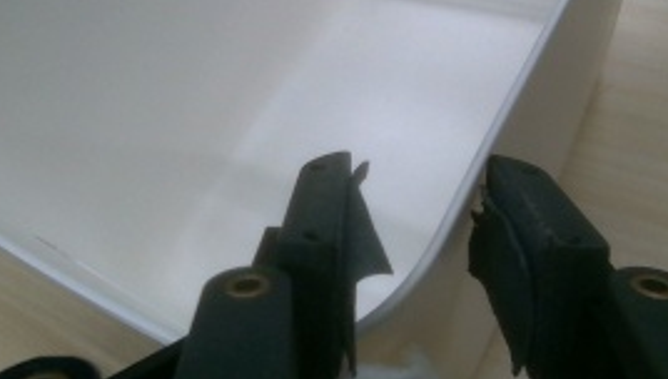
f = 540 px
nearer of the surface at (619, 240) and the surface at (629, 28): surface at (619, 240)
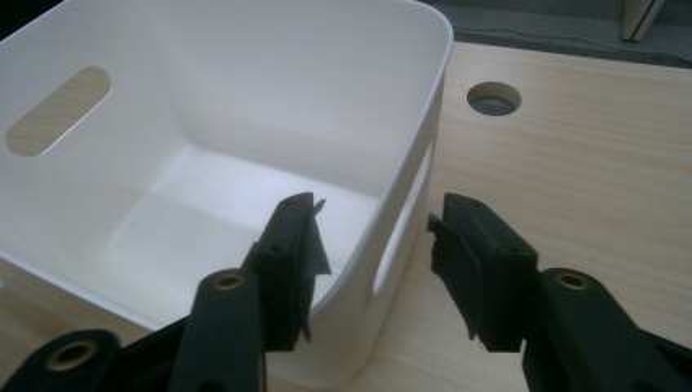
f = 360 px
nearer of the surface at (265, 263) and the surface at (594, 48): surface at (265, 263)
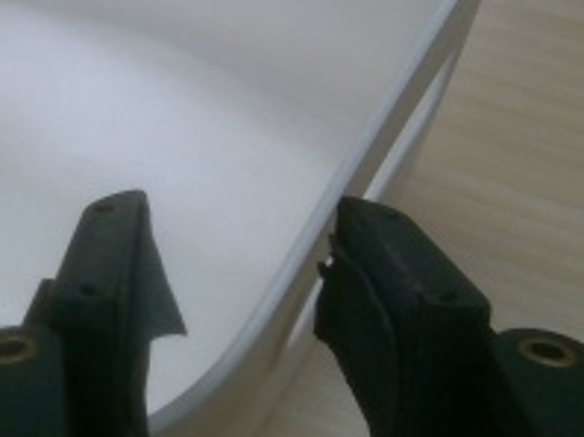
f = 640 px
nearer of the surface at (256, 200) and the surface at (338, 327): surface at (338, 327)
